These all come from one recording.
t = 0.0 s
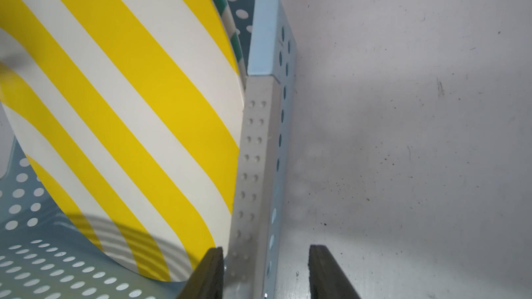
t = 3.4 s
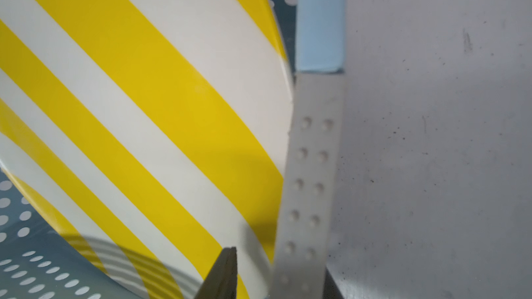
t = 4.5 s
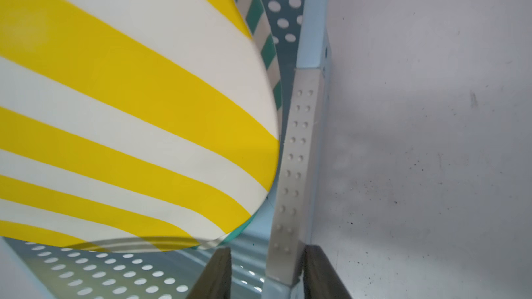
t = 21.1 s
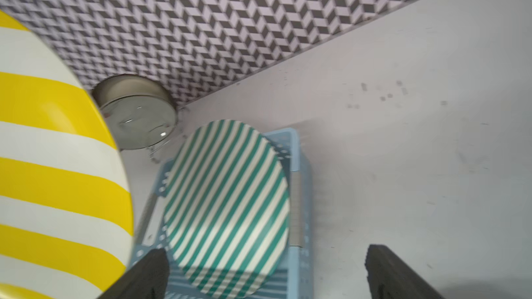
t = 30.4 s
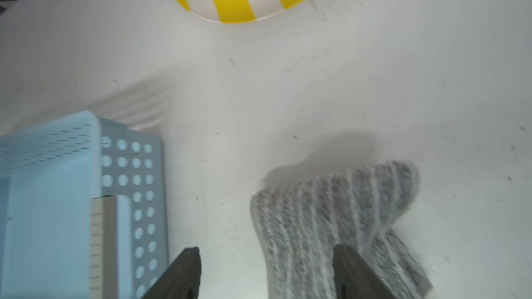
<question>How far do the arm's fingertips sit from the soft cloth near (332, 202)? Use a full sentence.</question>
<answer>The gap between the jaw tips and the soft cloth near (332, 202) is about 8.4 centimetres.</answer>
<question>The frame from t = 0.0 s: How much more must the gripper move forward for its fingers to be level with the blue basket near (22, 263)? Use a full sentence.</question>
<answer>Along where the gripper points, the separation between its tips and the blue basket near (22, 263) is 5.9 centimetres.</answer>
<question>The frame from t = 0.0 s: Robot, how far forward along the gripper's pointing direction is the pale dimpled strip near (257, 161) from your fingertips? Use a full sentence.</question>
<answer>The fingertips would draw even with the pale dimpled strip near (257, 161) after a forward move of 0.8 centimetres.</answer>
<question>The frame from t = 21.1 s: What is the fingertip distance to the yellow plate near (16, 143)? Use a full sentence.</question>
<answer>From the end effector fingertips to the yellow plate near (16, 143) it is 18.4 centimetres.</answer>
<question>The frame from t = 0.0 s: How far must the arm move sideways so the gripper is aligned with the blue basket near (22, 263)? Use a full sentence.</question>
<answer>The off-center distance of the blue basket near (22, 263) from the gripper centerline is 19.6 centimetres left.</answer>
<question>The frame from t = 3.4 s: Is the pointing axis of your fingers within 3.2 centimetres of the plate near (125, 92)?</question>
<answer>No</answer>
